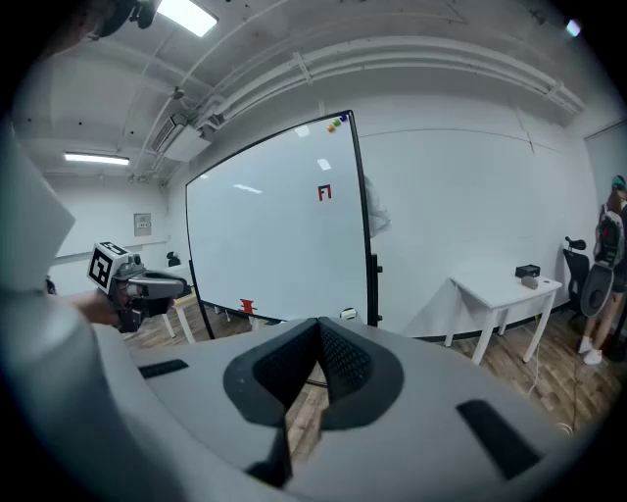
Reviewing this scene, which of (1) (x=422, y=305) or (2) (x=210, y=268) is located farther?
(1) (x=422, y=305)

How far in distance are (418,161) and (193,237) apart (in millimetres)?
1992

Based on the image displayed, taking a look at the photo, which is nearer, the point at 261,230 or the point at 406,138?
the point at 261,230

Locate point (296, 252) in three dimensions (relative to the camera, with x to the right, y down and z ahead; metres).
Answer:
(-0.083, 0.022, 0.609)

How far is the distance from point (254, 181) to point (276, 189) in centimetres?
14.4

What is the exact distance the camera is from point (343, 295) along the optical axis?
56.4 centimetres

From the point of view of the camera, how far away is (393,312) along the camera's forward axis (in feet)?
4.417

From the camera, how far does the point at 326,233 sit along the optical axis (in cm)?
55.6

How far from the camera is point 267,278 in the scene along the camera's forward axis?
2.232 feet

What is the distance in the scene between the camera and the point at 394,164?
1182 mm

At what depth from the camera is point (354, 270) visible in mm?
538

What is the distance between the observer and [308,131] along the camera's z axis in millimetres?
524

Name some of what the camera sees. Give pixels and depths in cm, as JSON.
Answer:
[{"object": "red eraser", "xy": [246, 307], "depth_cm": 76.4}]

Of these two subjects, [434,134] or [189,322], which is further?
[189,322]

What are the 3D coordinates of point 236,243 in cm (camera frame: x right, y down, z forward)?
(-42.1, -1.9, 72.5)

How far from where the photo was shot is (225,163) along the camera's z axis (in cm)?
69.9

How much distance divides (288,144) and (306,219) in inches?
13.55

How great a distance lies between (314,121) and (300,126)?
6.9 cm
